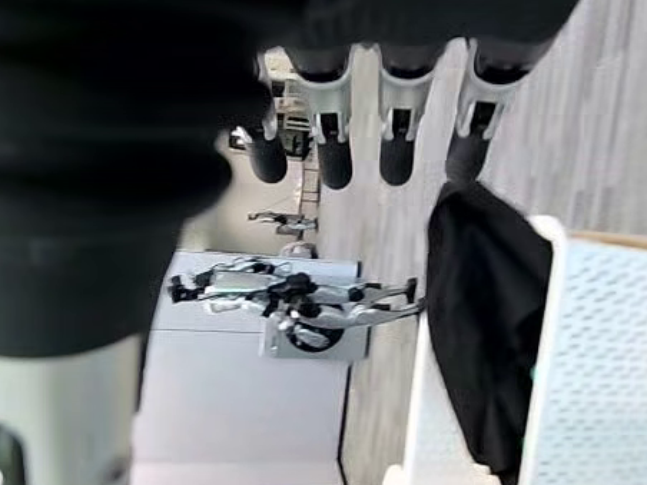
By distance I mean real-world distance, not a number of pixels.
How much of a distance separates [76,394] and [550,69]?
4.180 feet

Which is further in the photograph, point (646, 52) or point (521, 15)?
point (646, 52)

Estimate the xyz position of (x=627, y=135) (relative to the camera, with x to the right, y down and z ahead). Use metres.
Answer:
(0.590, -0.208, 0.870)

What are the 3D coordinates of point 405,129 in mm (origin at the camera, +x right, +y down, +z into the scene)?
(31, -42, 168)

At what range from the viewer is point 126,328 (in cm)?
6.4

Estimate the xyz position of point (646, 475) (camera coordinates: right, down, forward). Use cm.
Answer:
(23.4, 16.9, 31.9)

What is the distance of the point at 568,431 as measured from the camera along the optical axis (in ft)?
0.99

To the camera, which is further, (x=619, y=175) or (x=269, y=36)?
(x=619, y=175)

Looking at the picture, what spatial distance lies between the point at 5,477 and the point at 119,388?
0.02 metres

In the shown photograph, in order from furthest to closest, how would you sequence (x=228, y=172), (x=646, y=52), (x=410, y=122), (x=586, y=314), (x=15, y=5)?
(x=646, y=52), (x=586, y=314), (x=410, y=122), (x=228, y=172), (x=15, y=5)

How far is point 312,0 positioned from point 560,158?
1149mm

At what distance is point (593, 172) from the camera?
0.95m

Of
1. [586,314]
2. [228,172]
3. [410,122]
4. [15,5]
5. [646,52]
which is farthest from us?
[646,52]

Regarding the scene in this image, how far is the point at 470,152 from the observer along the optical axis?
0.16 metres

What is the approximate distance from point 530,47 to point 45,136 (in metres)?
0.10

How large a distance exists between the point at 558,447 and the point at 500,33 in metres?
0.31

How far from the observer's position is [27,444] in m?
0.06

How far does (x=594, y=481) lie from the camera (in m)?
0.31

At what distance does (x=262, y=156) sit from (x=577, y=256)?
0.22 meters

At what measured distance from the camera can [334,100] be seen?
0.15 m

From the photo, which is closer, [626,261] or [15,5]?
[15,5]

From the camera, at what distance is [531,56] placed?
0.11 m

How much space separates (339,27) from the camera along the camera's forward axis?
0.246ft
